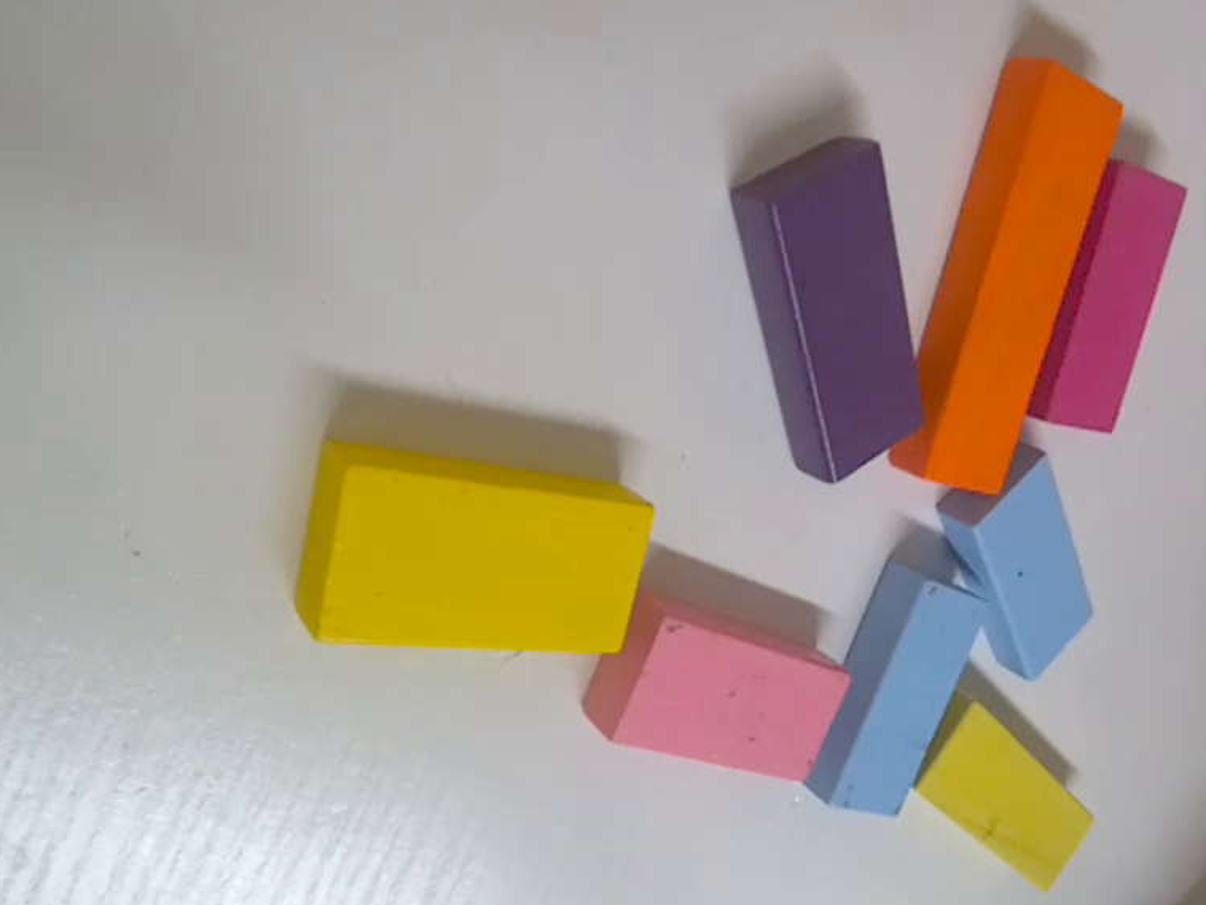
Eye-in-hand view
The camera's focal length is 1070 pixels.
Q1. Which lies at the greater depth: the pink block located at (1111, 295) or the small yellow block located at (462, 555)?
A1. The pink block

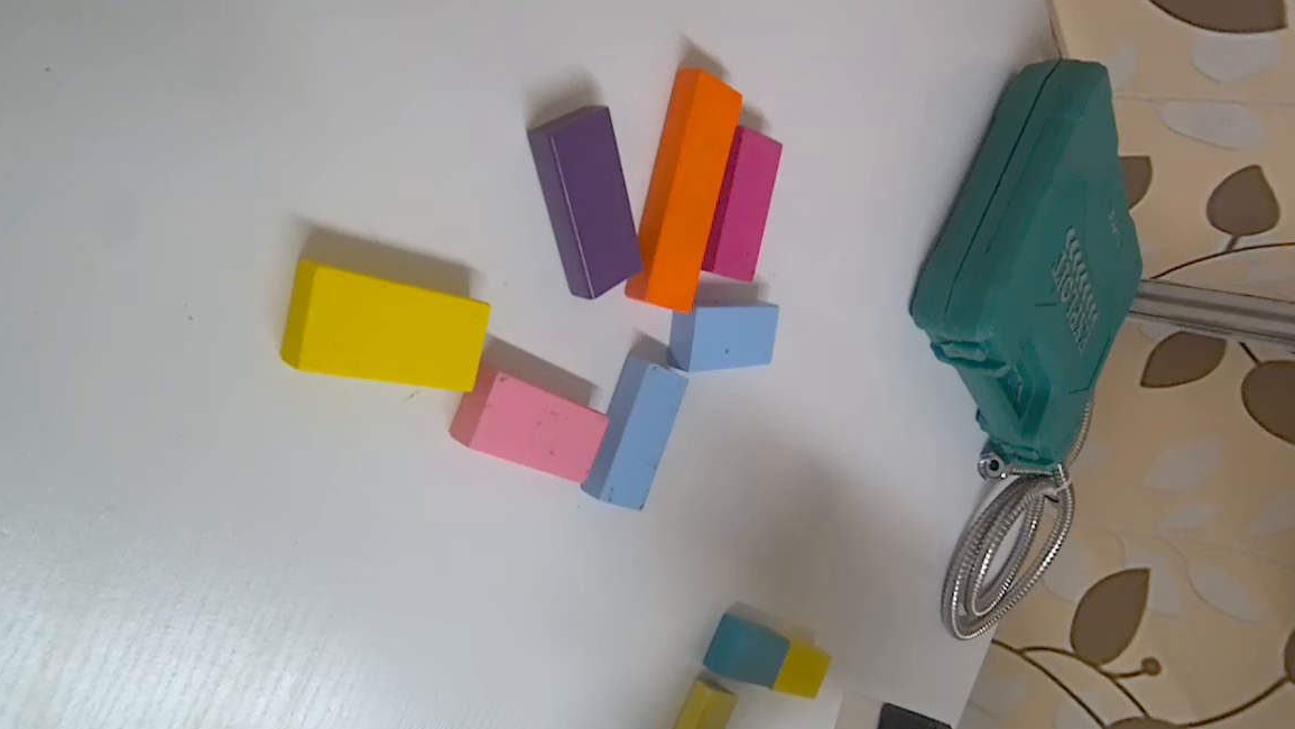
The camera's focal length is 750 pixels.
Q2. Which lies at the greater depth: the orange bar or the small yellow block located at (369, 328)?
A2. The orange bar

